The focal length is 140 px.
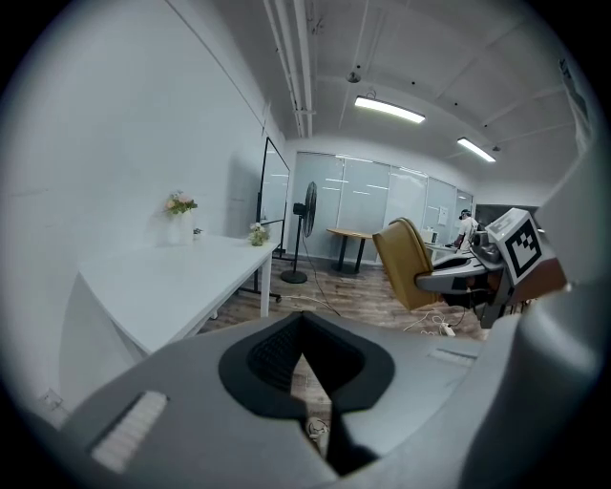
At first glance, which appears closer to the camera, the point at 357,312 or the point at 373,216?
the point at 357,312

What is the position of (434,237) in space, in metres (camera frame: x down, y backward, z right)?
(-0.111, -2.567, 2.862)

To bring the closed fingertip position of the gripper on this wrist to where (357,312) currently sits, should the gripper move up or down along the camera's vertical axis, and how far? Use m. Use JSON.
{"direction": "down", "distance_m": 0.752}

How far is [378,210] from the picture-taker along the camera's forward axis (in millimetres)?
3163

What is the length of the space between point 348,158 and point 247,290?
3.343 metres

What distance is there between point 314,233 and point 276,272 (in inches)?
55.59

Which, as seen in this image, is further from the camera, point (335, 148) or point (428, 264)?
point (335, 148)

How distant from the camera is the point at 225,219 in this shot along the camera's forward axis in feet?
4.162

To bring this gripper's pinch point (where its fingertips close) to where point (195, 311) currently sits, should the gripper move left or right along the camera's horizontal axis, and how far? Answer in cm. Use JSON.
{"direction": "left", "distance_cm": 26.3}

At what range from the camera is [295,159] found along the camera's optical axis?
3.036 metres

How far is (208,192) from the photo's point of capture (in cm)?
97.2

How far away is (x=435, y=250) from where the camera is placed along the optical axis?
231.6cm

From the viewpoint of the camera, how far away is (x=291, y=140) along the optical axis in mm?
2961

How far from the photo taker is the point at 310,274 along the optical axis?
241.7 centimetres

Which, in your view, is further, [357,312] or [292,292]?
[292,292]

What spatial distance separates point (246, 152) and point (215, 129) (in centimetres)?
57.9

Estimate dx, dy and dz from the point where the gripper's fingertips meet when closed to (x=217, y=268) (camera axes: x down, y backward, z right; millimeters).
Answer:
(49, -390, -349)

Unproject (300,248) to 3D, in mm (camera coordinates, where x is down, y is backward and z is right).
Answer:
(152, -3375, -129)

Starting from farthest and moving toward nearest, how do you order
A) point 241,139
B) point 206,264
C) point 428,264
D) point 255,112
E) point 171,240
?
point 255,112
point 241,139
point 171,240
point 206,264
point 428,264

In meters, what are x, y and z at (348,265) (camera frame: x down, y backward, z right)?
(0.527, -3.105, 0.961)

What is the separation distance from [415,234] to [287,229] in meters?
3.202

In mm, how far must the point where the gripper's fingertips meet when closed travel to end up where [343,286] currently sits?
2189

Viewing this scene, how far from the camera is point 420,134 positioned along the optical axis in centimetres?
272.2

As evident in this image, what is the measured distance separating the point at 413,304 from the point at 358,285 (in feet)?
7.312

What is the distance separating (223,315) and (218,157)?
4.663 feet

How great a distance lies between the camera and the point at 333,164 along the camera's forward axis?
3.033 m

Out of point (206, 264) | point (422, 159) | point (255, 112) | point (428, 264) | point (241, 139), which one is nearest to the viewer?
point (428, 264)
